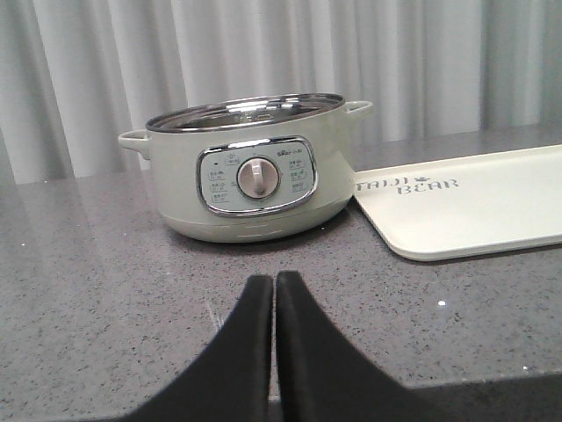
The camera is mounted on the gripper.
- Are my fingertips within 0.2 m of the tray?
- No.
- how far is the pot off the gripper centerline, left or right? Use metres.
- 0.008 m to the left.
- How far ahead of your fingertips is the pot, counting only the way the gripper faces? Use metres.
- About 0.283 m.
